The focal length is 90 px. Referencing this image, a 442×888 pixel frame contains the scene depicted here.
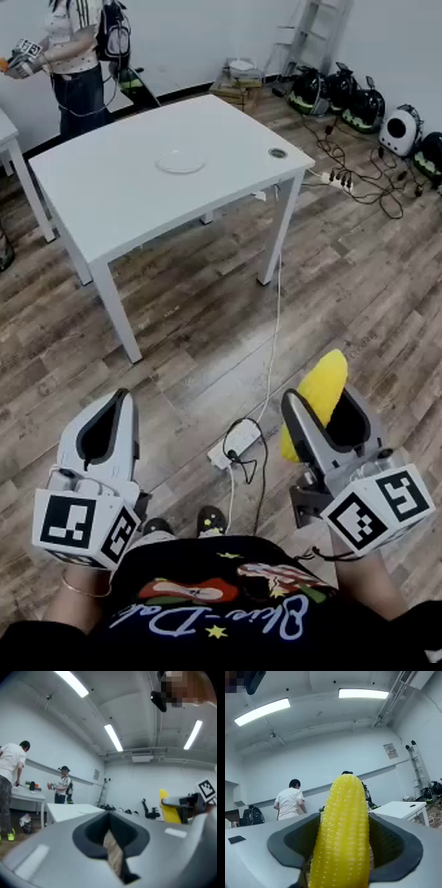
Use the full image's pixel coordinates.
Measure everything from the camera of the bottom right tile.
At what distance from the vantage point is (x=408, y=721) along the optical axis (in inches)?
83.40

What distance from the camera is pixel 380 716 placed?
2125 mm

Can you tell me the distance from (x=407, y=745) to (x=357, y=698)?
2312 millimetres

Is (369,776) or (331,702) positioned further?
(369,776)

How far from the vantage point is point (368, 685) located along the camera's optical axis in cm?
151.3

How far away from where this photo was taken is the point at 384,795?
2.52 m

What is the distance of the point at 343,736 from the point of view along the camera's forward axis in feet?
9.00

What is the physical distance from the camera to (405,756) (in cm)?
267.6

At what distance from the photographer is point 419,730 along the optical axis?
1.85 metres

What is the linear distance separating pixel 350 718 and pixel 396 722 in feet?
6.30

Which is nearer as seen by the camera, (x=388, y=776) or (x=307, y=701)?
(x=307, y=701)

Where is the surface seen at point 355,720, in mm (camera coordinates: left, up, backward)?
(-622, 1718, -2329)

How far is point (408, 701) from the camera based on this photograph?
5.766ft

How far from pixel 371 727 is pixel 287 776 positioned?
316.7 centimetres

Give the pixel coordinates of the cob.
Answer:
(340,850)

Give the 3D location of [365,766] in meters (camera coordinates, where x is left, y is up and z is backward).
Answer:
(-0.932, 0.368, -2.589)

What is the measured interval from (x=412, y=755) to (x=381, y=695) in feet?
7.49
